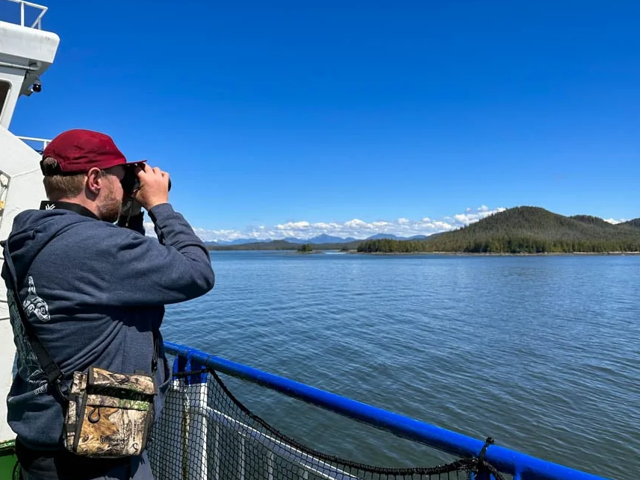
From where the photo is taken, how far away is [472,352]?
57.2 feet

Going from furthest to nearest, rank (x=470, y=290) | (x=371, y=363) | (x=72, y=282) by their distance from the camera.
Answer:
(x=470, y=290) > (x=371, y=363) > (x=72, y=282)

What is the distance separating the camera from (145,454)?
5.80 feet

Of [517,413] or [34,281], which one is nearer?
[34,281]

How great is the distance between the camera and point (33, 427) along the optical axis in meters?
1.51

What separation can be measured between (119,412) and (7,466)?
9.87 feet

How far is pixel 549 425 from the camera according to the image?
10.8 meters

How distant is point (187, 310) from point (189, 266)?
89.2 feet

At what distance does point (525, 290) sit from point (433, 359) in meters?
29.4

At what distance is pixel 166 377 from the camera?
5.79 ft

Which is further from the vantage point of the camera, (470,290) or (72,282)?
(470,290)

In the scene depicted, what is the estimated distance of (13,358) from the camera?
354 centimetres

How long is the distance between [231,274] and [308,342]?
169 feet

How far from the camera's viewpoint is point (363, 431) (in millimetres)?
10064

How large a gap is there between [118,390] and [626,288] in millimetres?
48656

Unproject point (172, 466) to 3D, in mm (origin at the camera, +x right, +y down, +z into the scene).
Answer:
(-953, 1459, 2968)

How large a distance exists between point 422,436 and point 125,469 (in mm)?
1054

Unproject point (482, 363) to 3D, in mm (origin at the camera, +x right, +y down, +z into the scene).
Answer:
(5408, 4124, 15979)

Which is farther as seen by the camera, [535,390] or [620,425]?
[535,390]

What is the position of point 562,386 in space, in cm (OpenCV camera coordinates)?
(677, 411, 1351)

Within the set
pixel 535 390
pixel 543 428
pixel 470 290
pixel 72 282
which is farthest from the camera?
pixel 470 290

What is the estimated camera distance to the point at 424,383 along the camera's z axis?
13528 millimetres

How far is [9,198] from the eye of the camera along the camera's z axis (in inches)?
134
